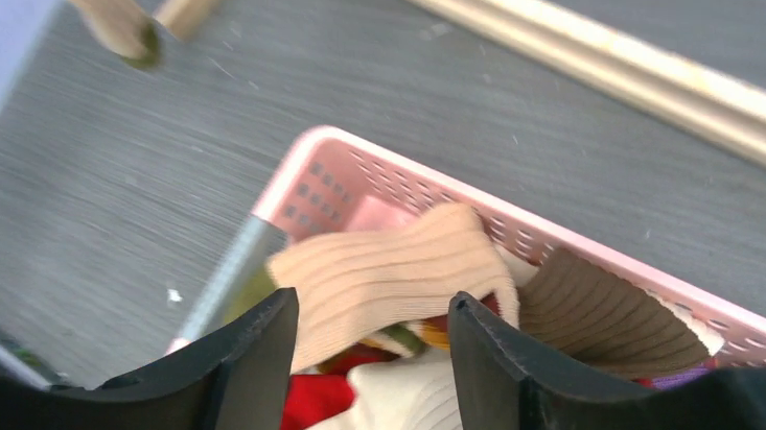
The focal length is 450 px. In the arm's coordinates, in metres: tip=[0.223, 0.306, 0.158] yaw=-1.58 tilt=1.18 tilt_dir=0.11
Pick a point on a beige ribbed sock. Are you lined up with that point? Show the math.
Beige ribbed sock: at (391, 277)
Spot straight below the gripper: (410, 323)
Offset right in the image ≈ -0.010 m
Offset up in the image ≈ 0.024 m
Image right, in the arm's axes = (cos(yaw), sin(yaw)) = (cos(-1.58), sin(-1.58)) = (-0.009, -1.000)
Image up, in the arm's axes = (-sin(yaw), cos(yaw)) = (1.000, -0.009)
Move = offset right × image right + offset up × image up = -0.010 × (-0.009, -1.000) + 0.024 × (1.000, -0.009) = (0.024, 0.010) m
Target = tip + move = (0.223, 0.306) + (0.024, 0.010) = (0.247, 0.316) m
Length of the move = √(0.024² + 0.010²) = 0.026 m
Lined up (within 0.02 m)? 0.026 ≥ 0.02, so no
